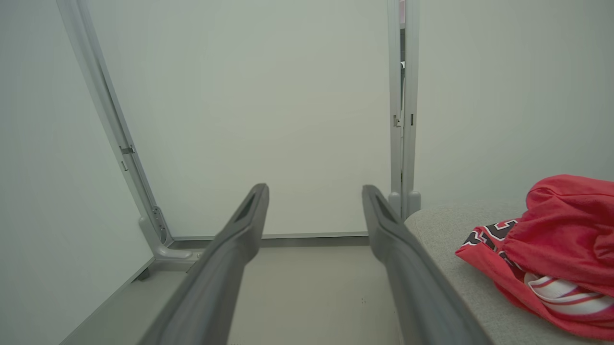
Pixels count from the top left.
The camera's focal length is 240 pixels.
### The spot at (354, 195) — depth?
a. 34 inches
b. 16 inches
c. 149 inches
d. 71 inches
a

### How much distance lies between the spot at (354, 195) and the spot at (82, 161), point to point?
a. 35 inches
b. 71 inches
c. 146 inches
a

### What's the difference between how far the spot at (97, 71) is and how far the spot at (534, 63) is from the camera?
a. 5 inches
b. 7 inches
a

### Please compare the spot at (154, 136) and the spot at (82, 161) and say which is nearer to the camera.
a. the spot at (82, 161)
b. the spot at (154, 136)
a

